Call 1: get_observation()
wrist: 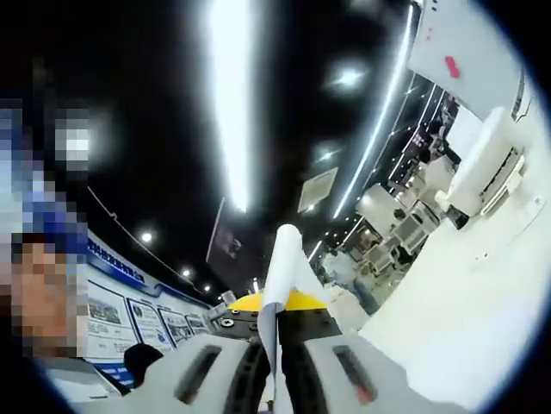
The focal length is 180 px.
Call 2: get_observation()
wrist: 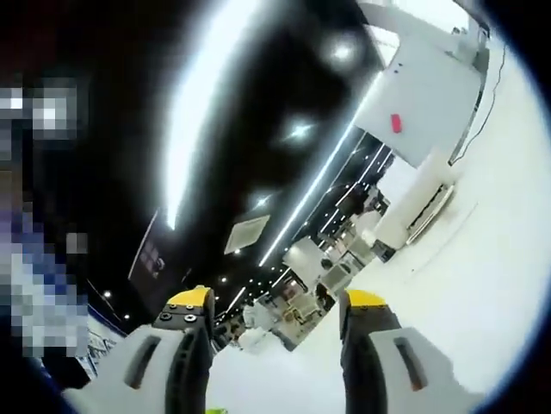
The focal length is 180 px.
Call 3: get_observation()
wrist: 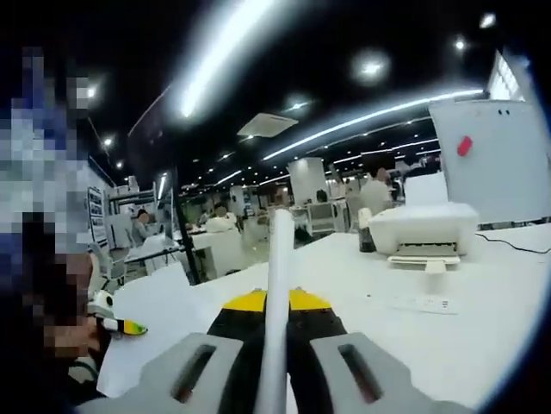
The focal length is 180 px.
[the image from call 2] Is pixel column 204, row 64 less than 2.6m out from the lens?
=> yep
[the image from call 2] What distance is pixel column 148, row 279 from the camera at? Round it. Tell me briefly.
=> That's 0.8m.
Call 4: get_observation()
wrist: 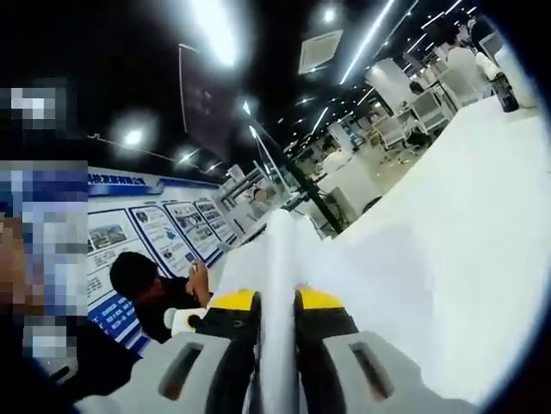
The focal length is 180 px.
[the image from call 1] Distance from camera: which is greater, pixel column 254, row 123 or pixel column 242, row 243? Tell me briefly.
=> Pixel column 254, row 123.
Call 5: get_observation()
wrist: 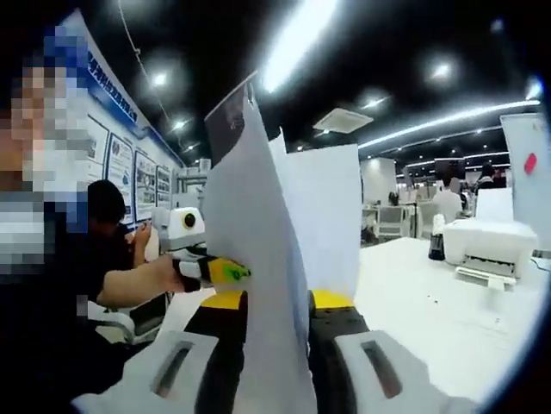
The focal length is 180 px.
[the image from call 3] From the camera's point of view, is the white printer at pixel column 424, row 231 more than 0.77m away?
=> nope
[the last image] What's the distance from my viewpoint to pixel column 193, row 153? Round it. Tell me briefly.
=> It's roughly 4.5m from the lens.
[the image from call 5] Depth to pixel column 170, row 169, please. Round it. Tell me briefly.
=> That's 3.7m.
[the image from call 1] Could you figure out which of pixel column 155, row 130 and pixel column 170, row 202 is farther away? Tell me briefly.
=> It's pixel column 170, row 202.
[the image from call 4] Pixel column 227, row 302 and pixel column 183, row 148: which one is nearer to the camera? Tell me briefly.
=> Pixel column 227, row 302 is closer.
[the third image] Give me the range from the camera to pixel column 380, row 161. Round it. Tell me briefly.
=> 2.5m or so.
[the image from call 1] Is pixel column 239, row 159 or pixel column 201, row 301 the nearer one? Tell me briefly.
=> pixel column 239, row 159
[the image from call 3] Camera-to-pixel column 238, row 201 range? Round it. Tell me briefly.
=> Approximately 5.2m.
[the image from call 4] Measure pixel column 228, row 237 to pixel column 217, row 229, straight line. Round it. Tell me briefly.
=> My estimate is 0.3m.
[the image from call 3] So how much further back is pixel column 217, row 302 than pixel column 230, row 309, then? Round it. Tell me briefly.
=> Looks like 0.4m.
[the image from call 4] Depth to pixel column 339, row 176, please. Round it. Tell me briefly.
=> Roughly 1.7m.
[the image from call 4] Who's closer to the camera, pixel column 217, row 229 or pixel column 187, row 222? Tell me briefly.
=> It looks like pixel column 187, row 222 is nearer.
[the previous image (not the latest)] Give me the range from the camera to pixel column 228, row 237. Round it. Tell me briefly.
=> It's 3.7m away.
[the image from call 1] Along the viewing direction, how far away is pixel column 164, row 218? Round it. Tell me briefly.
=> It's about 2.3m away.
